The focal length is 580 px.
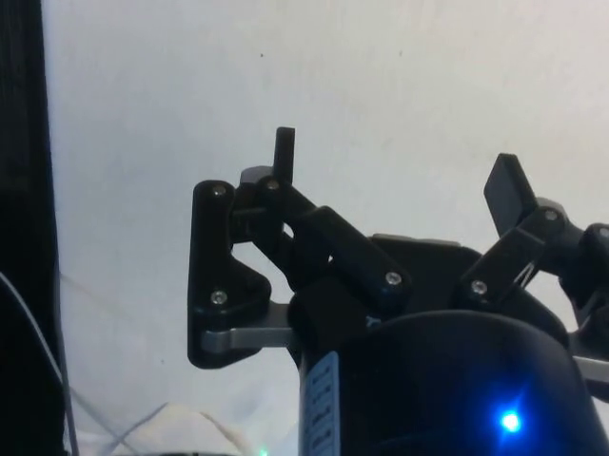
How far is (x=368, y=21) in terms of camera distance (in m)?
0.47

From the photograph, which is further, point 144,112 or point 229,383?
point 229,383

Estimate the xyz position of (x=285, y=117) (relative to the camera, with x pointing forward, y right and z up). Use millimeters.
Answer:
(522, -18, 109)

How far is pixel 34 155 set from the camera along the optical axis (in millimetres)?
552

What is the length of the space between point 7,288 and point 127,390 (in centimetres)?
20.2

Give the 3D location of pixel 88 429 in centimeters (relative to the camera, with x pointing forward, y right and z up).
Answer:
(79.1, -29.4, -26.0)

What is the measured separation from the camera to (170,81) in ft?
1.66

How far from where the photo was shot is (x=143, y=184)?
1.865 feet

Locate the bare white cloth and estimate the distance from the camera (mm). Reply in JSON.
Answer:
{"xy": [382, 66], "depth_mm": 493}

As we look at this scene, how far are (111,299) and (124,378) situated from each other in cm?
13.3

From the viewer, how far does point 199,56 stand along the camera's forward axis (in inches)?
19.41

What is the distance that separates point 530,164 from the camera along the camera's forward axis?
0.54m

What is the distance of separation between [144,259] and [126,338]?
0.415 ft

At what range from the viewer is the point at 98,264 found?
0.63 m

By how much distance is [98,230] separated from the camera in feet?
1.98

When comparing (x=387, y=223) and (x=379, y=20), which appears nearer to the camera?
(x=379, y=20)

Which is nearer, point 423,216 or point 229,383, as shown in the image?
point 423,216

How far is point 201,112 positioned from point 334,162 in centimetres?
13.1
